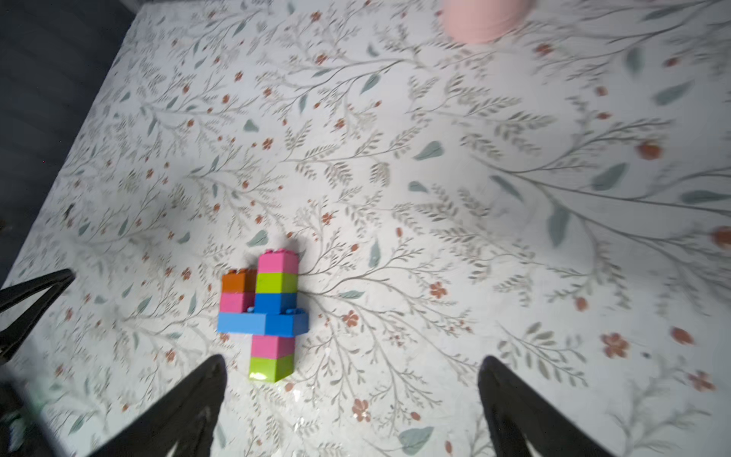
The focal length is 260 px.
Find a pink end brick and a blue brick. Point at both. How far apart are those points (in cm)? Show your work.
Pink end brick: pixel (272, 348), depth: about 25.1 cm
Blue brick: pixel (270, 303), depth: about 26.3 cm
Gap in the image plane: about 3.8 cm
Depth gap = 26.3 - 25.1 = 1.2 cm
Straight-line distance = sqrt(gap in the image plane^2 + depth gap^2) = sqrt(3.8^2 + 1.2^2) = 4.0 cm
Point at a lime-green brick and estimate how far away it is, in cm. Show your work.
Location: (270, 370)
Edges: (249, 370), (293, 367)
Size in the image = sqrt((293 - 249)^2 + (370 - 367)^2) = 44 px
Real size: about 4.2 cm
Depth = focal length * real size / size in the image = 260 * 4.2 / 44 = 24.8 cm
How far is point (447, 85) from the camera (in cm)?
28.4
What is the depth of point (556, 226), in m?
0.221
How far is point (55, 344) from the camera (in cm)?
41.0
